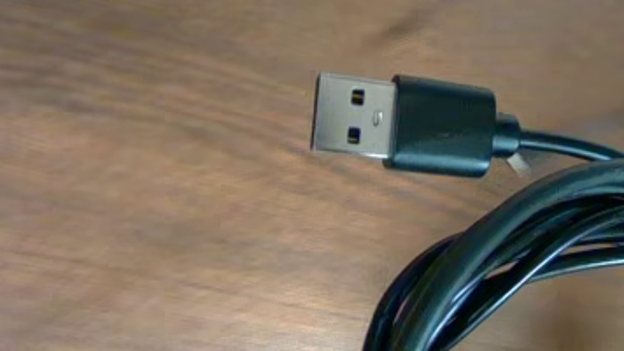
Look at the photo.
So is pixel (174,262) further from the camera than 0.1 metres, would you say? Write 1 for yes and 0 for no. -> 1
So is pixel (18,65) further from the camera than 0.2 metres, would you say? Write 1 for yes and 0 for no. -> 1
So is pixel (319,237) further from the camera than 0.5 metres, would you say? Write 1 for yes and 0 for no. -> 0
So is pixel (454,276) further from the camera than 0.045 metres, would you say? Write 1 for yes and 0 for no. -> 1
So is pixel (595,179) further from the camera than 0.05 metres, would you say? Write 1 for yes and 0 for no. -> 1
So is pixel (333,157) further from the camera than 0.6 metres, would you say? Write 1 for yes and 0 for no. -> 0
